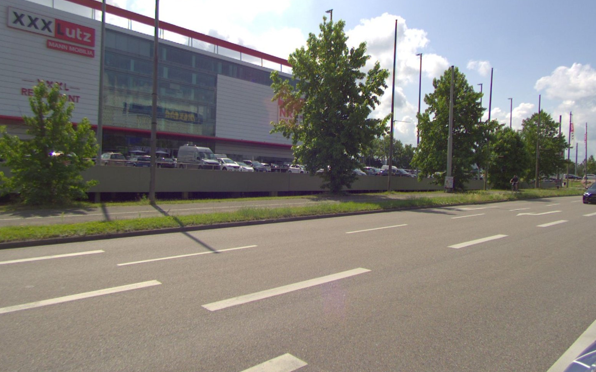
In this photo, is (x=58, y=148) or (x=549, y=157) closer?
(x=58, y=148)

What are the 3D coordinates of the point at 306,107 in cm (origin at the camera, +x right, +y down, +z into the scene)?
(49, -454, 2284)

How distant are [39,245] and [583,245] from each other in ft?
38.0

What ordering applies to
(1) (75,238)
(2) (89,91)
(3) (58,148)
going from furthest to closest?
(2) (89,91) → (3) (58,148) → (1) (75,238)

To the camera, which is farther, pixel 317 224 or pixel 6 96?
pixel 6 96

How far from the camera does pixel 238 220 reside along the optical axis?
11320mm

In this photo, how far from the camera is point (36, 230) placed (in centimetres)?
802

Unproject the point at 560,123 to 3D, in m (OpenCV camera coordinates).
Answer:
(33.22, -7.72, 50.24)

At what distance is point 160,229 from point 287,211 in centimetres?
457

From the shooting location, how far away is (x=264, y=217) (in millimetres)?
12019

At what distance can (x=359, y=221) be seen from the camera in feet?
41.1

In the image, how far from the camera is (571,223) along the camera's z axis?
43.1 ft

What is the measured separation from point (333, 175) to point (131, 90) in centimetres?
6059

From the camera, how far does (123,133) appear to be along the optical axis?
2637 inches

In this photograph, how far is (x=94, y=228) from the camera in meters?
8.73

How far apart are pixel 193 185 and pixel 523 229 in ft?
53.9

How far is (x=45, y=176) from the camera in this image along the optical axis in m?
12.4

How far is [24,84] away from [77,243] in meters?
65.6

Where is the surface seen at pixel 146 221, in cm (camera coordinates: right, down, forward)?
(-399, 90, 989)

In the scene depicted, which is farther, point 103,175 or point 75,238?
point 103,175

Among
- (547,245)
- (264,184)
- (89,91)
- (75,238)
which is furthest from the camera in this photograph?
(89,91)

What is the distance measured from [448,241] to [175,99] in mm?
75708

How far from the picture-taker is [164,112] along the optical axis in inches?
2951
